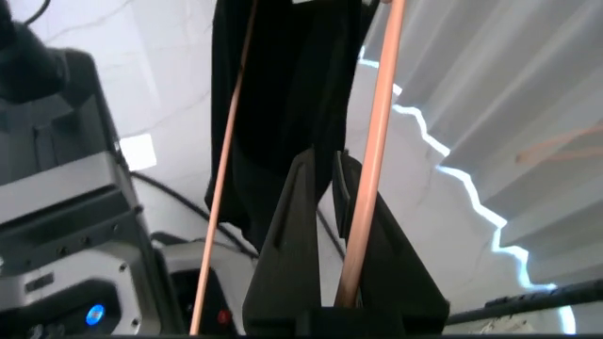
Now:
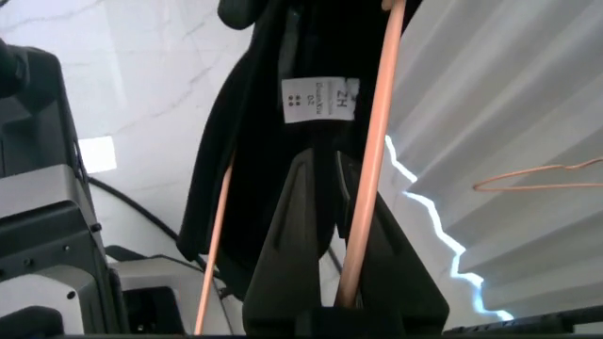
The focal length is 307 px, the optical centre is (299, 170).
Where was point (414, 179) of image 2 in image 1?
[446, 153]
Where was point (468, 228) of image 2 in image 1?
[508, 200]
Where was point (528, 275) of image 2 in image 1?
[578, 246]
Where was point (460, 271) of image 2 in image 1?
[502, 245]
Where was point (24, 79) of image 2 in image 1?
[65, 77]
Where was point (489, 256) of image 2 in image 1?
[532, 228]
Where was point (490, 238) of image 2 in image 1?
[534, 209]
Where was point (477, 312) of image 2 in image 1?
[522, 286]
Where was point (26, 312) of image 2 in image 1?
[86, 281]
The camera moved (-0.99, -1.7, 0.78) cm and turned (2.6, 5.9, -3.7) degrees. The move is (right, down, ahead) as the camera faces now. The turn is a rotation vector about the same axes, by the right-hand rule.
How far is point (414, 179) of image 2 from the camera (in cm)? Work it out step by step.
Match in image 1: (446, 153)
Lens distortion: small
Without the rotation = (446, 153) rotated by (-2.6, -5.9, 3.7) degrees = (409, 175)
Parallax in x = 409 - 414 = -5 px, too small to triangulate
Depth by eye ≈ 147.3 cm
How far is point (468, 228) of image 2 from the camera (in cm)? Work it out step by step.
Match in image 1: (508, 200)
Lens distortion: small
Without the rotation = (508, 200) rotated by (-2.6, -5.9, 3.7) degrees = (463, 224)
Parallax in x = 463 - 468 = -5 px, too small to triangulate
Depth by eye ≈ 126.5 cm
